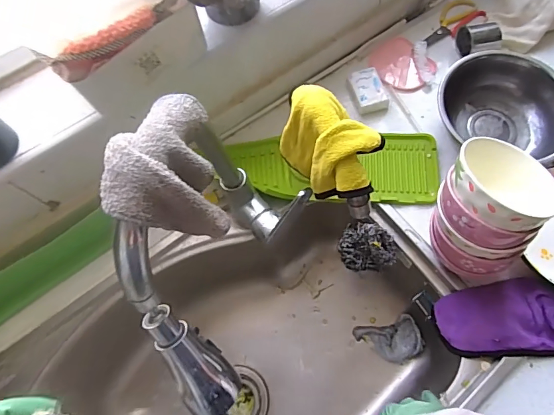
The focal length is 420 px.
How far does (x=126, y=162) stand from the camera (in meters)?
0.297

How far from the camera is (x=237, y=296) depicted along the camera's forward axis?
31.30 inches

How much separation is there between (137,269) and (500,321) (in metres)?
0.434

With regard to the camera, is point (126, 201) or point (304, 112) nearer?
point (126, 201)

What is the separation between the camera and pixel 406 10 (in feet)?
2.356

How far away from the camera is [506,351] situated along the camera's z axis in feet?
1.697

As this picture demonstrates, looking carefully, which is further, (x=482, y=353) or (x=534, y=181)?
(x=482, y=353)

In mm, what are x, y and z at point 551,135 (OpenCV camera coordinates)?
(410, -106, 573)

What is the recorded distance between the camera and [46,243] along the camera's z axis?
0.638 metres

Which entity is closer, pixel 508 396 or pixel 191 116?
pixel 191 116

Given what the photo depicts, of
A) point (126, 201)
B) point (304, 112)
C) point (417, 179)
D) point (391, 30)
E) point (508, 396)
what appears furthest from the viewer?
point (391, 30)

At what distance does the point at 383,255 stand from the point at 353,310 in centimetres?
20.1

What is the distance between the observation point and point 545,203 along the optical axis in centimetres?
41.5

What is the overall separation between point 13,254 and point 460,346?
1.976 ft

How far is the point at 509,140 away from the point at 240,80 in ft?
1.434

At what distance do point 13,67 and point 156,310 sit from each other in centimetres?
39.8

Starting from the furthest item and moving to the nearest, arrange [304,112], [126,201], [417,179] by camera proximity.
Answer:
[417,179] > [304,112] > [126,201]

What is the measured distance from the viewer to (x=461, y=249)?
1.554 ft

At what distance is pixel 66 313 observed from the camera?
0.627 m

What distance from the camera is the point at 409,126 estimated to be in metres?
0.664

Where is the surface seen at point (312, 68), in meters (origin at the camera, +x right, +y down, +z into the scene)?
(0.062, -0.237, 0.695)

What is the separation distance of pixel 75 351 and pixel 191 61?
42.0 cm

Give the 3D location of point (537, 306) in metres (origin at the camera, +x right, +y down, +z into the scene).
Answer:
(0.336, 0.128, 0.522)
